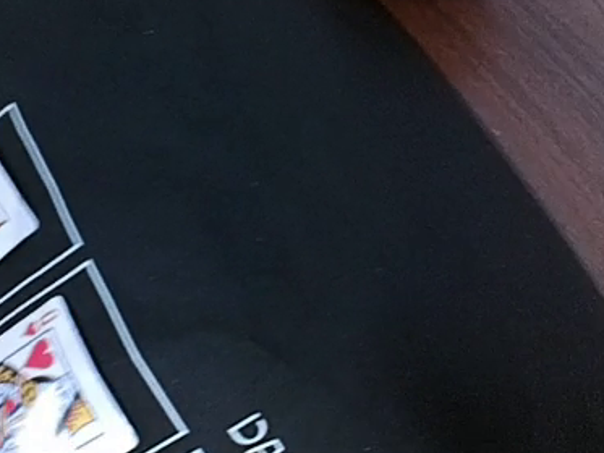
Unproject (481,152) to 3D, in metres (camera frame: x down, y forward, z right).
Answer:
(-0.027, 0.197, 0.067)

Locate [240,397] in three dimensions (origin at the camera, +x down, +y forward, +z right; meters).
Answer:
(0.056, 0.174, -0.020)

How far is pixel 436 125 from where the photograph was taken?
0.199 metres

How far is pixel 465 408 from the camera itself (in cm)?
17.1

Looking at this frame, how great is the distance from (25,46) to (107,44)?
42 mm

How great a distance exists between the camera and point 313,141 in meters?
0.195

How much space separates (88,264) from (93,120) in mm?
56

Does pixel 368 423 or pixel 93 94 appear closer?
pixel 368 423

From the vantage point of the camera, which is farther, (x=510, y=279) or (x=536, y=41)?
(x=536, y=41)

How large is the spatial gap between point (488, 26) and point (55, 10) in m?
0.191

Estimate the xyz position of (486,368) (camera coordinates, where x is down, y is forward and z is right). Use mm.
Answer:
(48, 174, 62)

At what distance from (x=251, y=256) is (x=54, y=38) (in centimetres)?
13.0

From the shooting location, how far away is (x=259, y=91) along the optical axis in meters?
0.199

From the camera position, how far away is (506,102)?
0.681 feet

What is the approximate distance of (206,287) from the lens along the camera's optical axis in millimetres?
183

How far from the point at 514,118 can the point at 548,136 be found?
16 millimetres

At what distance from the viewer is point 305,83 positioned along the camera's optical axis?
20.0cm

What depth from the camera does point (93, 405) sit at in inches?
6.83

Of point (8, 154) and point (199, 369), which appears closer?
point (199, 369)

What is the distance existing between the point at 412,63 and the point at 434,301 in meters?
0.092

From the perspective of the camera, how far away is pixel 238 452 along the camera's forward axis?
0.556 ft
